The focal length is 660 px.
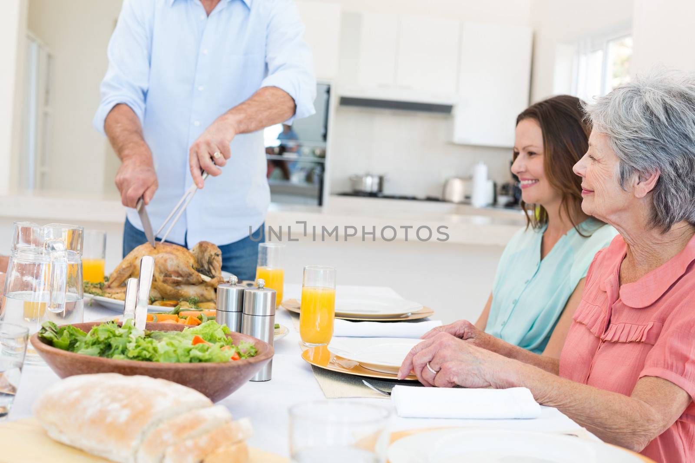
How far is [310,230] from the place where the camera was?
2.66 meters

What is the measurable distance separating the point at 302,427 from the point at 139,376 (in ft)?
0.79

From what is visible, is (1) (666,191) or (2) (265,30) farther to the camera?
(2) (265,30)

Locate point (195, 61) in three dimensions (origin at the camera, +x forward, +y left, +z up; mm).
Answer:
(2064, 479, 535)

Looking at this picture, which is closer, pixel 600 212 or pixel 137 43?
pixel 600 212

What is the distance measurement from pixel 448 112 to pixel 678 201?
4766 mm

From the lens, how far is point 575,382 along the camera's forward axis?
1042 mm

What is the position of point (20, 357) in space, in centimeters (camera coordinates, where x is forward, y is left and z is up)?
(73, 36, -14)

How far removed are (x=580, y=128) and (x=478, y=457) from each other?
1.29m

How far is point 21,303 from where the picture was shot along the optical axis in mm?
963

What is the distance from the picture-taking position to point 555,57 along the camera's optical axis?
5.34 m

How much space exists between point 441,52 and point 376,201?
1426 millimetres

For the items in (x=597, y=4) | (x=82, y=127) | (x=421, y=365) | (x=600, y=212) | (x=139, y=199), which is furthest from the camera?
(x=82, y=127)

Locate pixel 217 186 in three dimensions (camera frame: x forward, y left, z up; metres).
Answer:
(2.08, 0.41, 0.14)

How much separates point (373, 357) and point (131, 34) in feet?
4.62

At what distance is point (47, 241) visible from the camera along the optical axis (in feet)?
3.28

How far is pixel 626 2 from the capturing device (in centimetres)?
449

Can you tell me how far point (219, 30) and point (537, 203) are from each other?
1.11 metres

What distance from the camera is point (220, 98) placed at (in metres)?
2.09

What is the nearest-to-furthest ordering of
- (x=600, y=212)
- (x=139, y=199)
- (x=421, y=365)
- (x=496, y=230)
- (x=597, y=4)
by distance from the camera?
(x=421, y=365) → (x=600, y=212) → (x=139, y=199) → (x=496, y=230) → (x=597, y=4)

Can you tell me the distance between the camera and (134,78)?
6.64ft

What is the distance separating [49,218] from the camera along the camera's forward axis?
8.68 feet

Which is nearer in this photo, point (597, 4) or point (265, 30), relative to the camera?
point (265, 30)
